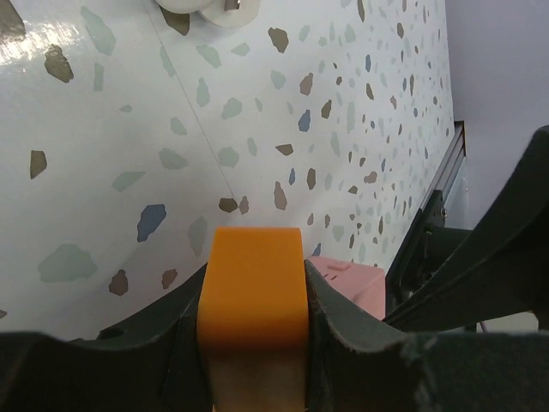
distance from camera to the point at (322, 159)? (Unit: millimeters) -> 263 millimeters
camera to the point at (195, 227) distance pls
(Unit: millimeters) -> 173 millimeters
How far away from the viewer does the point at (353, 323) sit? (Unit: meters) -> 0.078 meters
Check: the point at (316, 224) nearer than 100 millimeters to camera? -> no
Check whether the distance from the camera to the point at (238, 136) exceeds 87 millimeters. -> yes
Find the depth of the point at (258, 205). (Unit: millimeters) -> 209 millimeters
